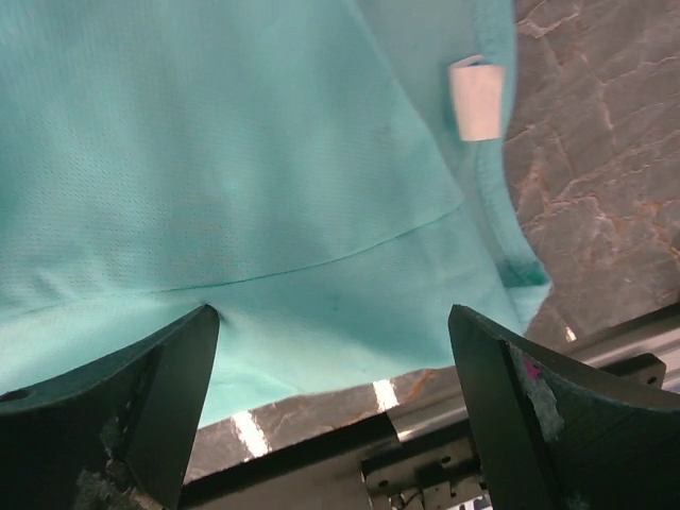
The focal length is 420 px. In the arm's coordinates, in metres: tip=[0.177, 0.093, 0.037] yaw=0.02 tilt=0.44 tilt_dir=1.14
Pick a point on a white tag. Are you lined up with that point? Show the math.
White tag: at (475, 84)
Where the gripper would land: (320, 277)
Error right in the image ≈ 0.055 m
Error up in the image ≈ 0.074 m
Image right, in the arm's axes = (cos(yaw), sin(yaw)) = (cos(0.02), sin(0.02)) = (1.000, 0.020)
Image up, in the arm's axes = (-sin(yaw), cos(yaw)) = (-0.020, 1.000)
Move = error right × image right + error up × image up = 0.055 × (1.000, 0.020) + 0.074 × (-0.020, 1.000) = (0.054, 0.075) m
New position = tip + move = (0.177, 0.093) + (0.054, 0.075) = (0.231, 0.168) m
Length of the move = √(0.054² + 0.075²) = 0.092 m
Lined up (within 0.02 m)? 0.092 ≥ 0.02, so no
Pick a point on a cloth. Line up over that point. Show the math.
Cloth: at (258, 159)
Where the gripper would land: (320, 277)
Error right in the image ≈ -0.021 m
Error up in the image ≈ 0.048 m
Image right, in the arm's axes = (cos(yaw), sin(yaw)) = (cos(0.02), sin(0.02)) = (1.000, 0.020)
Image up, in the arm's axes = (-sin(yaw), cos(yaw)) = (-0.020, 1.000)
Move = error right × image right + error up × image up = -0.021 × (1.000, 0.020) + 0.048 × (-0.020, 1.000) = (-0.022, 0.048) m
New position = tip + move = (0.177, 0.093) + (-0.022, 0.048) = (0.155, 0.141) m
Length of the move = √((-0.022)² + 0.048²) = 0.053 m
Lined up to begin with (within 0.02 m)? 0.053 ≥ 0.02, so no
